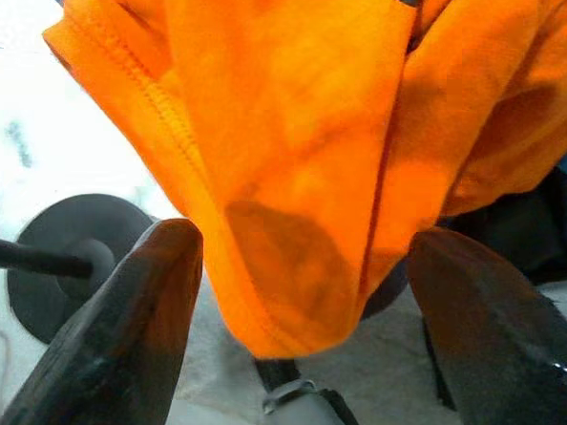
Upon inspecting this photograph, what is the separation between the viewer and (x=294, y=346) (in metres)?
0.139

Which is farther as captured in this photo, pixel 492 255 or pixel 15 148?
pixel 15 148

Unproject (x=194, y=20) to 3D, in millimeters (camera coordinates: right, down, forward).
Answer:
(-21, -46, 93)

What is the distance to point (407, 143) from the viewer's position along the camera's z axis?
100 millimetres

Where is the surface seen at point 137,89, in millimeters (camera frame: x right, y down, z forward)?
(-46, -39, 122)

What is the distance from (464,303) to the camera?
0.074 m

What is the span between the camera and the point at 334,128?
0.096 meters

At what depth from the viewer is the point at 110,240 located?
66.3cm

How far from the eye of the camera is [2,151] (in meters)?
0.700

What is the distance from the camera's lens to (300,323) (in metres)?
0.134

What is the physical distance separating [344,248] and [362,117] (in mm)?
37

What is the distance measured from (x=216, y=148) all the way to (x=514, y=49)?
74 millimetres

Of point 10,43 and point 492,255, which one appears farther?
point 10,43

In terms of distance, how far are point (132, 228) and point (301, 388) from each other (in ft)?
1.385

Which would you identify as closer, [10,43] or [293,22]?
[293,22]

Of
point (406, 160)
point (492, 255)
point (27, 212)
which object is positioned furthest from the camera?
point (27, 212)

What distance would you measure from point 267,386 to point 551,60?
0.632 meters

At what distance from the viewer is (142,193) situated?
0.695 m

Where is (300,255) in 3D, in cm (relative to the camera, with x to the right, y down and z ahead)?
(0.5, 1.3, 11.4)

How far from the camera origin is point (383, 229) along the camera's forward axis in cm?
11.0

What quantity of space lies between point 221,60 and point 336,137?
3.4cm

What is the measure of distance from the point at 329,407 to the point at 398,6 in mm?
334

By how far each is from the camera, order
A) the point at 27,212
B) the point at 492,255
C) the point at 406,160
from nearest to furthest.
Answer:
the point at 492,255 < the point at 406,160 < the point at 27,212
